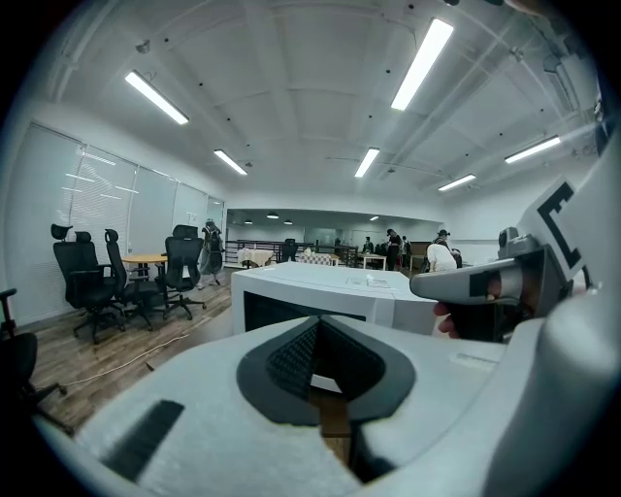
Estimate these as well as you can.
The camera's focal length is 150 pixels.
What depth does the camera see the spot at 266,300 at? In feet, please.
approximately 1.0 feet
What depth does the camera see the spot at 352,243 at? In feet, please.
approximately 19.9 feet
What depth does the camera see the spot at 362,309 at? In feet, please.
approximately 0.8 feet
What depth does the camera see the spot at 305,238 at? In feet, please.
approximately 20.0 feet
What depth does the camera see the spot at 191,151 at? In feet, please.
approximately 8.7 feet
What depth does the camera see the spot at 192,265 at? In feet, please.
approximately 5.4 feet
